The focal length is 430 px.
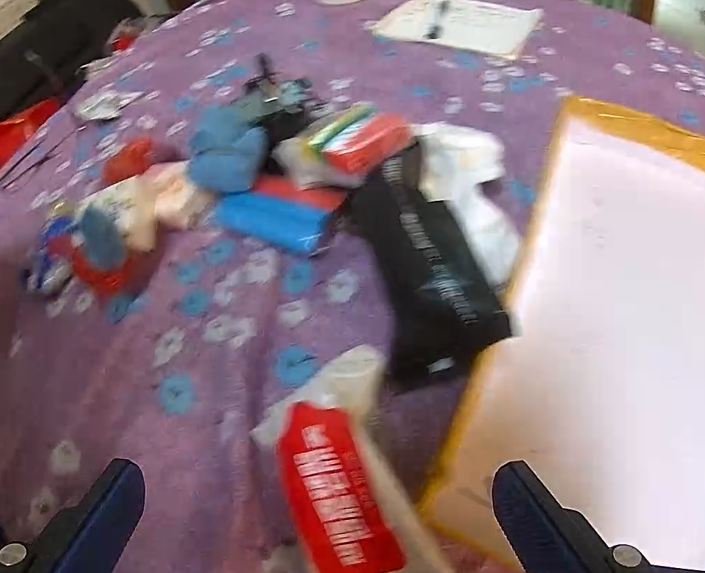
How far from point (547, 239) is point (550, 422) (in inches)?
4.60

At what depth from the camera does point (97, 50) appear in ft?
3.76

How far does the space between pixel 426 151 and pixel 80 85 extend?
1.41m

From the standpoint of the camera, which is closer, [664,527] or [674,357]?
[664,527]

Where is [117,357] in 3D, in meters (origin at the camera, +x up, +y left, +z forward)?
(-0.042, 0.148, 0.239)

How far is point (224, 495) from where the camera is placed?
183 mm

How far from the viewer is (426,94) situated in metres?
0.36

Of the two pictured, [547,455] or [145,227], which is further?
[145,227]

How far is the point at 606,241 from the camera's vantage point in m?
0.24

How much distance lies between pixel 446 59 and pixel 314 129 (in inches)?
9.14

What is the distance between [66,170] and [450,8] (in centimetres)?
52.7

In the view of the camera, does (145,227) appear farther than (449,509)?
Yes

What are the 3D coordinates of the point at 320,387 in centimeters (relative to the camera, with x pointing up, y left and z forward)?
(-4.2, 1.3, 17.5)

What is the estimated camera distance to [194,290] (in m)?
0.26

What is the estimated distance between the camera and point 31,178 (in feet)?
1.35

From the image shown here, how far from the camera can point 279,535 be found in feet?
0.56

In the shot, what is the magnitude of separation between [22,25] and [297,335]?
1624 mm

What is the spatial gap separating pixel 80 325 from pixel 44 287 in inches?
2.43

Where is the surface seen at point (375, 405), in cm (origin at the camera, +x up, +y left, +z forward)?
(-5.8, -1.2, 20.6)

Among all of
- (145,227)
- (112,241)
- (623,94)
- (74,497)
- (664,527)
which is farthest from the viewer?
(623,94)

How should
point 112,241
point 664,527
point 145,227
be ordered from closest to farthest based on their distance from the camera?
point 664,527, point 112,241, point 145,227

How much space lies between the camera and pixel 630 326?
20.5 cm

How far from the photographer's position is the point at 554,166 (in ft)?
0.93
